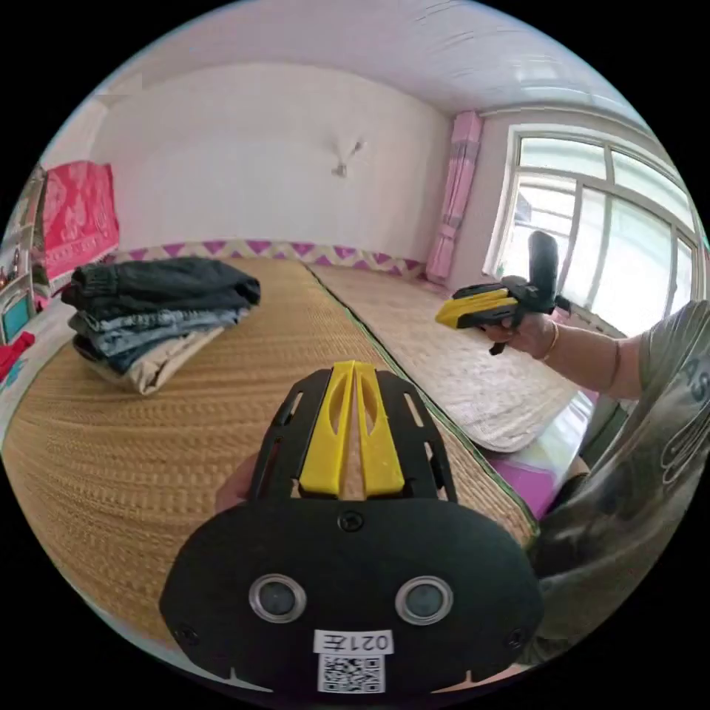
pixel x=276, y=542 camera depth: 0.039 m
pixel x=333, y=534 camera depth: 0.043 m
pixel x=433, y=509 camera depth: 0.048 m
